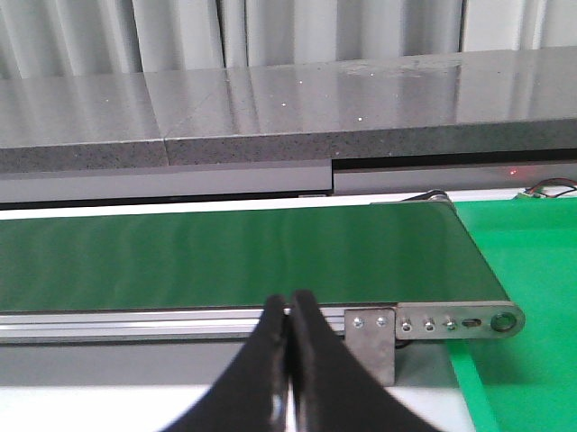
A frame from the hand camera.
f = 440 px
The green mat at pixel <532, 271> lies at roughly 41.9cm from the camera.
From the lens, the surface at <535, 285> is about 40.1cm away.
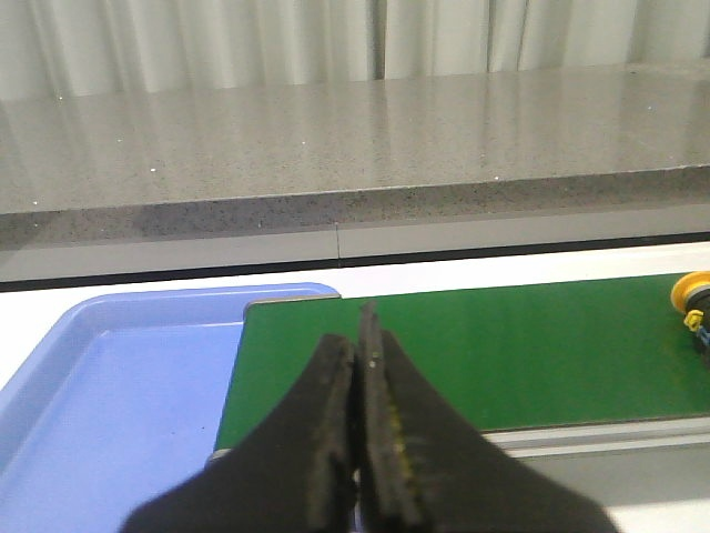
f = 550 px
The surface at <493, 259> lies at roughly 59.8cm from the camera.
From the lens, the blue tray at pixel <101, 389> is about 43.4cm away.
